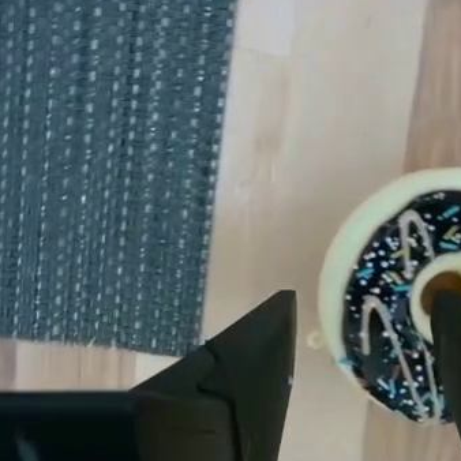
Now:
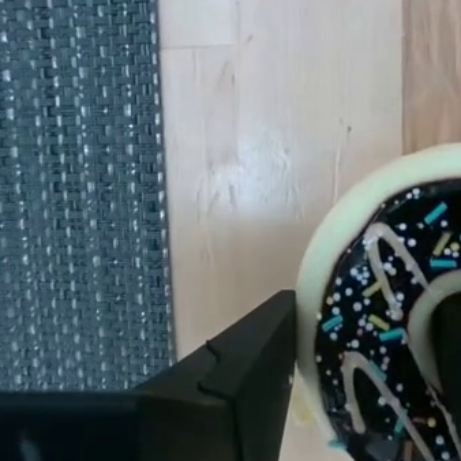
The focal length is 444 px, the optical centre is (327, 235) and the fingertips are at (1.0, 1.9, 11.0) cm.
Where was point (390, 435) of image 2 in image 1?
[386, 359]
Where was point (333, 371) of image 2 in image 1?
[356, 308]
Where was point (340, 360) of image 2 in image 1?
[363, 300]
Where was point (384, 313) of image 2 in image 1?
[400, 272]
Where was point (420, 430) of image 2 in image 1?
[407, 358]
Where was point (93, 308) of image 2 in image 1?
[138, 247]
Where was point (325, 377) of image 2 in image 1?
[349, 311]
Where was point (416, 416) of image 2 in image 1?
[406, 348]
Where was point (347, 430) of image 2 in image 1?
[356, 351]
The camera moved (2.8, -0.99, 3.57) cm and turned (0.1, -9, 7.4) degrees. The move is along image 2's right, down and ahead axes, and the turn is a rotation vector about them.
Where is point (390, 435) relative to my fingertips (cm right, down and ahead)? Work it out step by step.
Match in image 1: (386, 359)
Lens distortion: small
With the camera's turn undone = (386, 359) rotated by (-0.1, 9, -7.4) degrees = (475, 351)
Parallax in x = 475 - 390 = 85 px
Pixels from centre = 475 - 327 = 148 px
Depth = (focal length * move right - pixels from centre * move ahead) / parallax = (444 * 2.8 - 148 * 3.57) / 85 = (1243.2 - 528.36) / 85 = 714.84 / 85 = 8.4 cm
Right of the camera = (x - centre x) * depth / focal length = (390 - 327) * 8.4 / 444 = 1.2 cm
Down from the camera = (y - centre y) * depth / focal length = (435 - 235) * 8.4 / 444 = 3.8 cm
From the fingertips = (right, down, depth) - fingertips = (1.2, 3.8, 8.4) - (1.0, 1.9, 11.0) = (0.2, 1.9, -2.6) cm
Would closing now pinch that exact spot? maybe
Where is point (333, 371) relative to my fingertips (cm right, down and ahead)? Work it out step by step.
Match in image 1: (356, 308)
Lens distortion: small
With the camera's turn undone = (356, 308) rotated by (-0.1, 9, -7.4) degrees = (437, 302)
Parallax in x = 437 - 333 = 104 px
Pixels from centre = 437 - 327 = 110 px
Depth = (focal length * move right - pixels from centre * move ahead) / parallax = (444 * 2.8 - 110 * 3.57) / 104 = (1243.2 - 392.7) / 104 = 850.5 / 104 = 8.2 cm
Right of the camera = (x - centre x) * depth / focal length = (333 - 327) * 8.2 / 444 = 0.1 cm
Down from the camera = (y - centre y) * depth / focal length = (371 - 235) * 8.2 / 444 = 2.5 cm
From the fingertips = (right, down, depth) - fingertips = (0.1, 2.5, 8.2) - (1.0, 1.9, 11.0) = (-0.9, 0.6, -2.8) cm
Would closing now pinch that exact spot? maybe
